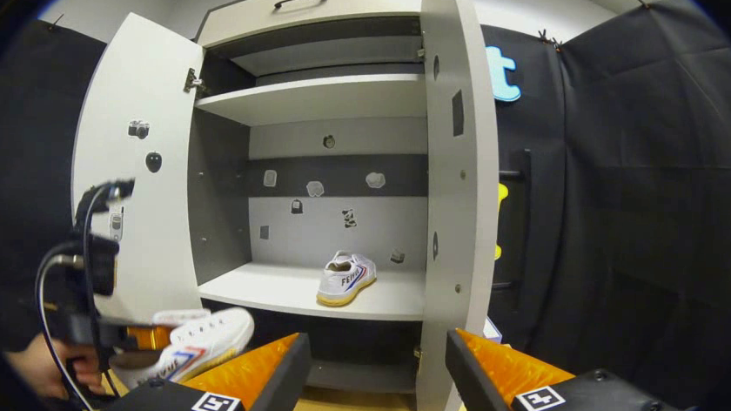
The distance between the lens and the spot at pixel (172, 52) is 35 centimeters.
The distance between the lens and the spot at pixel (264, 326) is 68 centimeters.
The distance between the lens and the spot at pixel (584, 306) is 75 centimeters.
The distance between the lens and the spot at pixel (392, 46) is 55 centimeters.
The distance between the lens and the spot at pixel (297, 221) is 75 centimeters.
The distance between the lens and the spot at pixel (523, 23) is 88 centimeters.
